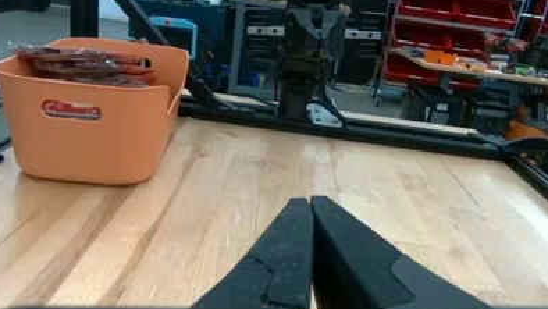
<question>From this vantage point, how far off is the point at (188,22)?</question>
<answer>~255.4 cm</answer>
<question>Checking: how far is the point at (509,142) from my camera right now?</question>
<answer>~75.3 cm</answer>
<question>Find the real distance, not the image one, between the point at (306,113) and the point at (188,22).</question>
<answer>~200.0 cm</answer>
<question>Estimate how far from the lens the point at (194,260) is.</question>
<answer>~39.4 cm</answer>
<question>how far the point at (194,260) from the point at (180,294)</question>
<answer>~4.5 cm</answer>
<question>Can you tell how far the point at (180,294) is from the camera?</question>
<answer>~35.2 cm</answer>
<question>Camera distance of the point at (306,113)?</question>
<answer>~75.8 cm</answer>
